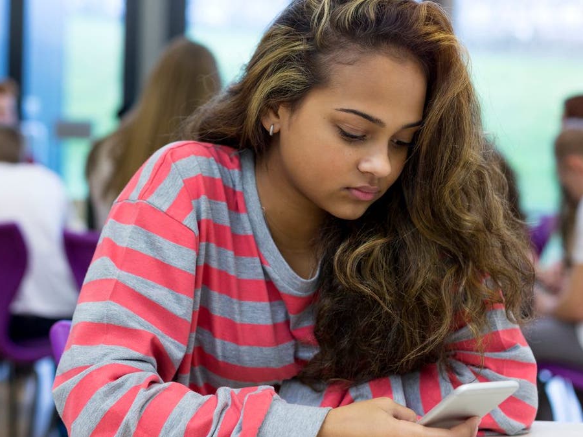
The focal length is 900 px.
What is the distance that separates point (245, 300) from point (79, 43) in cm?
561

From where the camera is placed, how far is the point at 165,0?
6.46 m

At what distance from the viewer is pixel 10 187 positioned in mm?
3234

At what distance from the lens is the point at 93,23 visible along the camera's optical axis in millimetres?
6484

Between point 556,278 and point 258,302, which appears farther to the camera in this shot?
point 556,278

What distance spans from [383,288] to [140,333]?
36cm

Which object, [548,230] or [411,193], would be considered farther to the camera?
[548,230]

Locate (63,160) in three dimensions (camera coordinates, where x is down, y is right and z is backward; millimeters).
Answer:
(-422, -1671, -6559)

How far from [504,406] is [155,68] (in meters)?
1.94

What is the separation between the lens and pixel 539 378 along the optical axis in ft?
8.41

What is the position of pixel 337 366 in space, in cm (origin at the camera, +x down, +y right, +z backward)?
(21, 7, -130)

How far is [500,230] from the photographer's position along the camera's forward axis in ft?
4.39

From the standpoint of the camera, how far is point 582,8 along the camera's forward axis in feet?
20.3

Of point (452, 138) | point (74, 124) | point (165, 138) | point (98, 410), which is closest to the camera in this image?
point (98, 410)

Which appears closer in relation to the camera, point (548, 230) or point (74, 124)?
point (548, 230)

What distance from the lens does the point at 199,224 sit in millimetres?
1219

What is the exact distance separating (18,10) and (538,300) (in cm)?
479

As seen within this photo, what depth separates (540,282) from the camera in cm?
320

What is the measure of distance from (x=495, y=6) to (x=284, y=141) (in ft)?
17.5

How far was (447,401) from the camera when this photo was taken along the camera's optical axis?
986 millimetres

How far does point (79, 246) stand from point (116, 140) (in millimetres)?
365

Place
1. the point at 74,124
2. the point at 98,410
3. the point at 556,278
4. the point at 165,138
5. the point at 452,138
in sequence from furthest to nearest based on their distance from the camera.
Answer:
the point at 74,124 → the point at 556,278 → the point at 165,138 → the point at 452,138 → the point at 98,410

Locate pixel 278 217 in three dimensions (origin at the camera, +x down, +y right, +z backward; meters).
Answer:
(0.00, -0.02, -1.33)
